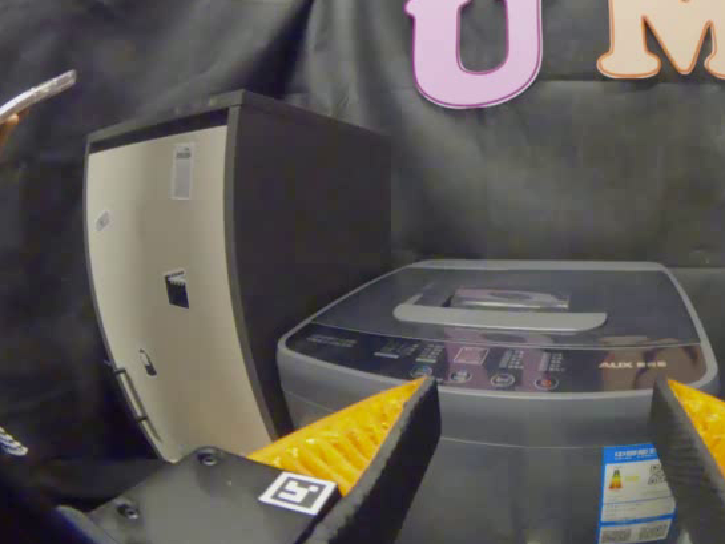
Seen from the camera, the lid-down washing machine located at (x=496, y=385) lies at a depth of 0.298 meters.
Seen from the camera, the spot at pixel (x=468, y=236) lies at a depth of 0.772 meters.
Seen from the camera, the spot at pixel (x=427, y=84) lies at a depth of 0.747 meters.
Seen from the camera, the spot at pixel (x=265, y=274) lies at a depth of 0.420 meters.
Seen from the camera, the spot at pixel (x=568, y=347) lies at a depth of 0.323 meters.
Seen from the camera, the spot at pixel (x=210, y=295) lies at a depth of 0.414 meters.
